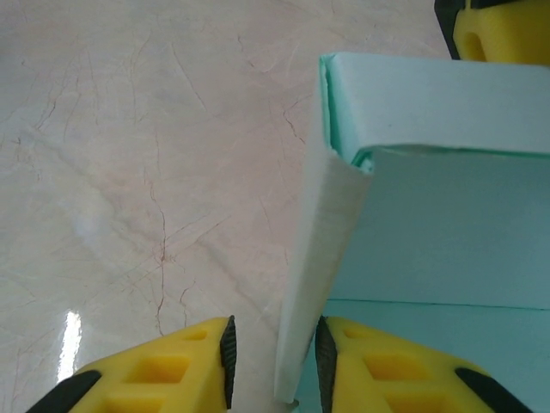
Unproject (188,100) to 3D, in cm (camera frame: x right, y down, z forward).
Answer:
(-5.4, -7.0, 22.1)

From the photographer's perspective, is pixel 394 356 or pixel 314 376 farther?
pixel 314 376

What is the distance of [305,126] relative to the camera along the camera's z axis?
21.1 centimetres

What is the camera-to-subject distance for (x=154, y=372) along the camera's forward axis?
0.070 meters

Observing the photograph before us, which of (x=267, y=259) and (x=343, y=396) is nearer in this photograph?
(x=343, y=396)

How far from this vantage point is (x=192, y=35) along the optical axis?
0.271 meters

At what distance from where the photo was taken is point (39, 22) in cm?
27.1

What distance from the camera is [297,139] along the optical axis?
20.3 cm

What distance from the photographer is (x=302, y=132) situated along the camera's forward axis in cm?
20.7

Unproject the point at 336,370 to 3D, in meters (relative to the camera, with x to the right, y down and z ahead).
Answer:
(0.013, 0.033, 0.068)

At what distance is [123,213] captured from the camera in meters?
0.165

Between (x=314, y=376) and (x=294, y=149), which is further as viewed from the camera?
(x=294, y=149)

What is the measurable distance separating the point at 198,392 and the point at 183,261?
0.326ft

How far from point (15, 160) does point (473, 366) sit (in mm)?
221

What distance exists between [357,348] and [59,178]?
0.568 ft

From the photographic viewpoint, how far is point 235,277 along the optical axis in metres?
0.148

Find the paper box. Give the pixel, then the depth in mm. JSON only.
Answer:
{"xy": [322, 232], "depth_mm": 58}

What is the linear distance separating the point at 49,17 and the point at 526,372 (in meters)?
0.386
